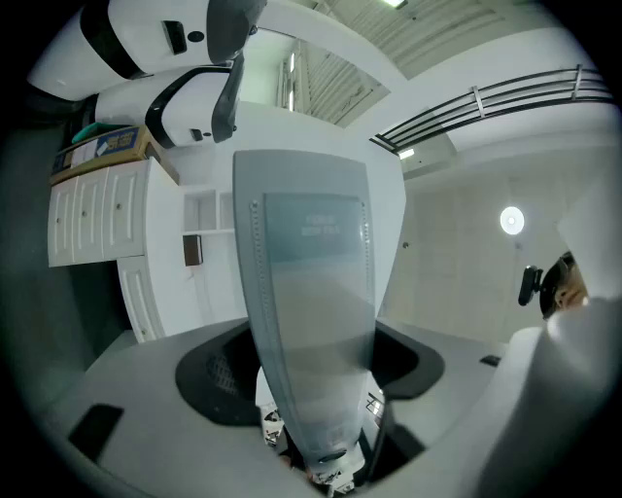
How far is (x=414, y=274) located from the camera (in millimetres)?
3162

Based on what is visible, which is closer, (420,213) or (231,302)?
(231,302)

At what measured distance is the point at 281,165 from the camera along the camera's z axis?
6.8 cm

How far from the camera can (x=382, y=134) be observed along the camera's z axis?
1.798 m

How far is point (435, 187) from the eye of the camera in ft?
8.007

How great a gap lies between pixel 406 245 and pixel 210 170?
13.082 ft

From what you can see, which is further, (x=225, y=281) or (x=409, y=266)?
(x=409, y=266)

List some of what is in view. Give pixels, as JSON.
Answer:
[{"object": "board", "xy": [316, 253]}]

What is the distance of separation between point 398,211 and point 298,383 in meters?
2.592

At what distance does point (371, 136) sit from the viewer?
163.5cm

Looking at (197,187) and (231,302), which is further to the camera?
(231,302)

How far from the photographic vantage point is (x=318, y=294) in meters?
0.074

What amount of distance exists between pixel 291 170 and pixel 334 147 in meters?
1.852

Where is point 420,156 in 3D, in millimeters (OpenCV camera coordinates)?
(2564, -2178, 2670)

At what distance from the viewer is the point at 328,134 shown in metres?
1.461

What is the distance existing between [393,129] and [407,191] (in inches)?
73.71

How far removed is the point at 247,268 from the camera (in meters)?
0.066

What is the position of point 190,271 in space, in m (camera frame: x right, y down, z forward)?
(-0.846, 0.166, 0.841)
